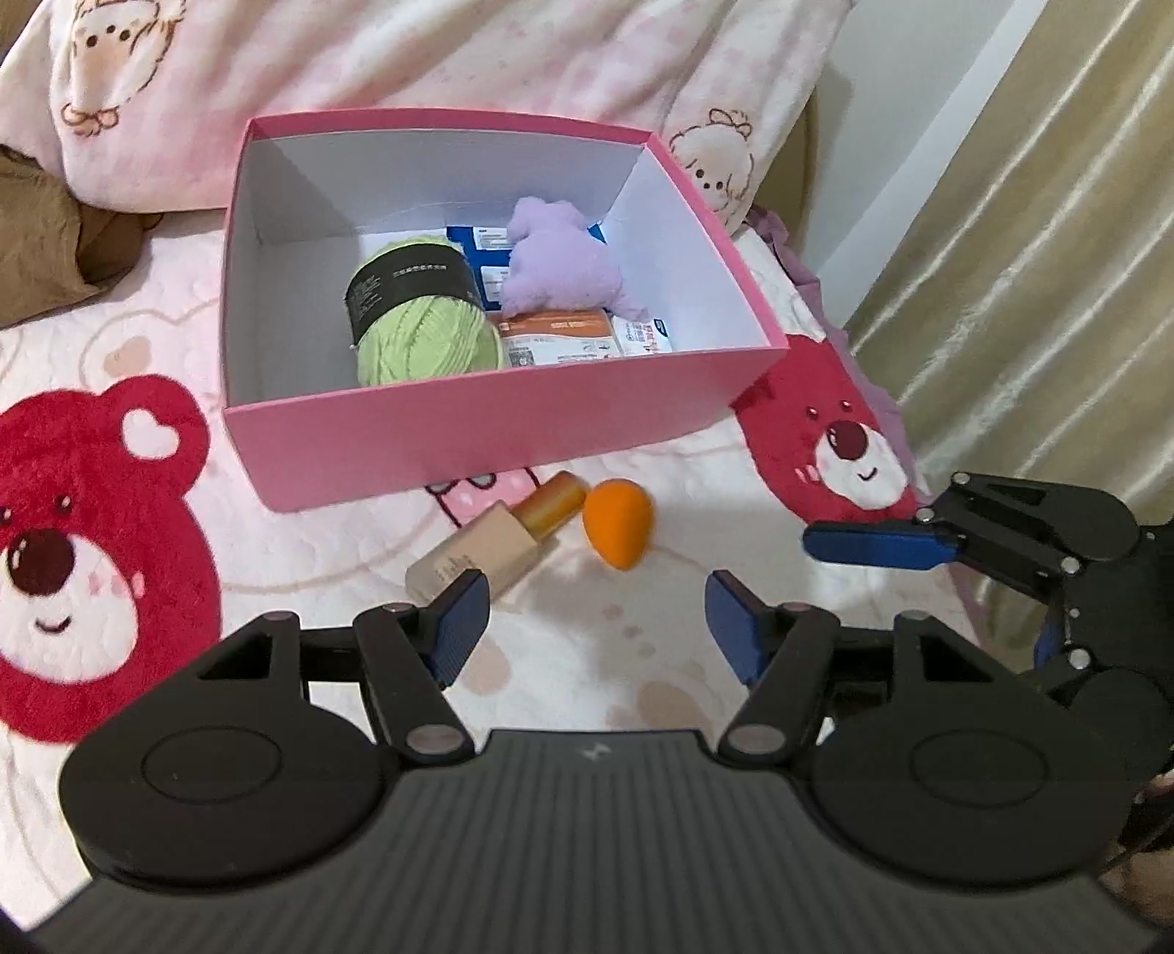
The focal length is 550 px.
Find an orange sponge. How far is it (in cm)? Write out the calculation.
Position in the image: (621, 521)
Opposite edges: (605, 563), (630, 481)
Apparent size = sqrt((630 - 605)^2 + (563 - 481)^2) = 86 px
Physical size: about 4.8 cm
Depth = focal length * physical size / apparent size = 550 * 4.8 / 86 = 30.7 cm
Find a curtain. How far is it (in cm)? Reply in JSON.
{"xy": [1028, 257], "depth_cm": 51.7}
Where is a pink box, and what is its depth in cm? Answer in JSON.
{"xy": [478, 434], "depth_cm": 25.7}
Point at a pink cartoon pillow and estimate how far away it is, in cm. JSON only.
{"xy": [439, 66], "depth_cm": 28.7}
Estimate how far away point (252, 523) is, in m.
0.253
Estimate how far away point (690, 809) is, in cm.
5.1
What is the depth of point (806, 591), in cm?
35.5
